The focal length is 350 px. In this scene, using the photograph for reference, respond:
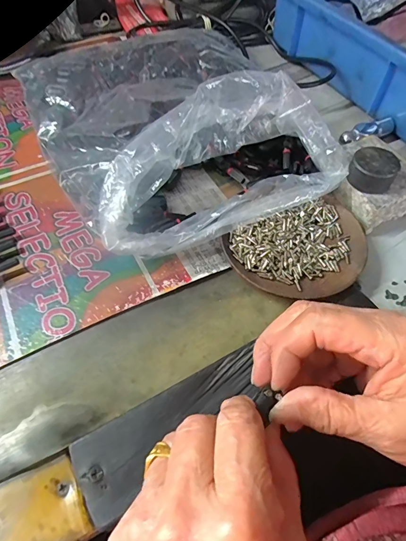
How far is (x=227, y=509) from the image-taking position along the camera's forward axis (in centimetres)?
11.7

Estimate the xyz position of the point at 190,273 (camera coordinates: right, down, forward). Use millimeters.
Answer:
(-10, 2, 282)

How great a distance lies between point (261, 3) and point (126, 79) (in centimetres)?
25.6

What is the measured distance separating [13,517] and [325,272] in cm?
25.4

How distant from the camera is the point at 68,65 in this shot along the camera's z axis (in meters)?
0.386

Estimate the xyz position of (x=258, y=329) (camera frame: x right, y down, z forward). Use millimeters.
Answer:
(41, 43, 261)

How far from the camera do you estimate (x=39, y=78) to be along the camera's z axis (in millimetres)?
381

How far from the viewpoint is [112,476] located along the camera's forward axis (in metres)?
0.198

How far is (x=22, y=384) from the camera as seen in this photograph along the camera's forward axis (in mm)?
235

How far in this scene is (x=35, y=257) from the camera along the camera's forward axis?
0.291 m

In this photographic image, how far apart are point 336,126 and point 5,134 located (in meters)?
0.366

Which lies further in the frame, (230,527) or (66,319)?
(66,319)

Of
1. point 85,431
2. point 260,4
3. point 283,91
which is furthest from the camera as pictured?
point 260,4

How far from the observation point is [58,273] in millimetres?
285

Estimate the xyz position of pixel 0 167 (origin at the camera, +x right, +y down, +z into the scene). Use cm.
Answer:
(-20.0, -10.1, 35.0)

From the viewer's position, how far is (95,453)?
0.205m

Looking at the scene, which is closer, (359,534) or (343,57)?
(359,534)

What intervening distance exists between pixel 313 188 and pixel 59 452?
0.896 ft

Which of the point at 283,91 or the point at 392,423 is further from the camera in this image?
the point at 283,91

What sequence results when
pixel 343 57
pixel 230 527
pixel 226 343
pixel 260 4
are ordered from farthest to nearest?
1. pixel 260 4
2. pixel 343 57
3. pixel 226 343
4. pixel 230 527

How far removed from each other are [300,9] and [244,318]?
38.8 centimetres

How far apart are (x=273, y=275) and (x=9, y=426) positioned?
0.204 meters

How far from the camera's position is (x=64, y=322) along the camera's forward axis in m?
0.259
